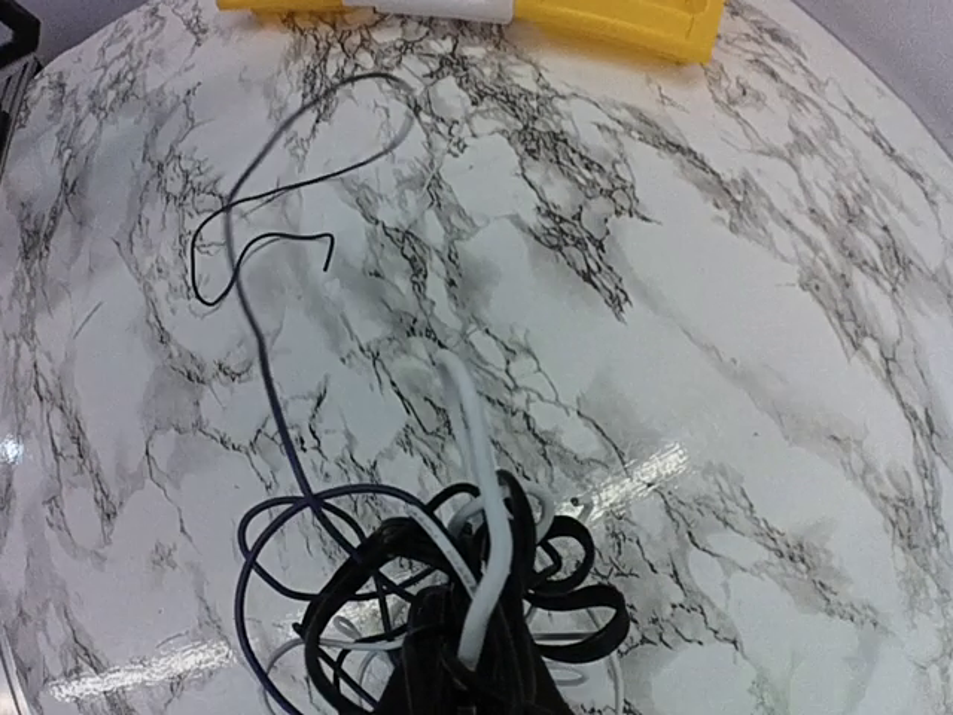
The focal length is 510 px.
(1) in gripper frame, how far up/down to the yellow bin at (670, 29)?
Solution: It's 15.1 cm up.
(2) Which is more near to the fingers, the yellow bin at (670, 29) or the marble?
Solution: The marble is nearer.
